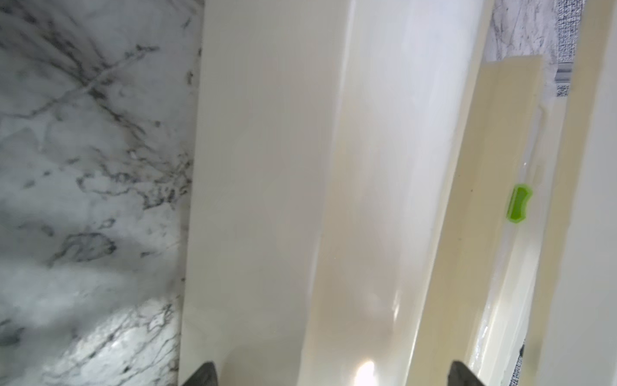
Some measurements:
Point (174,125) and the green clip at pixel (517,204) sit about 170 millimetres from each other.
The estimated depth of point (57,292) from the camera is 87 millimetres.
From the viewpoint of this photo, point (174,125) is 100 millimetres away.
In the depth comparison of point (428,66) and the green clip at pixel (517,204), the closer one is point (428,66).
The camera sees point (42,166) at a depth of 81 millimetres.
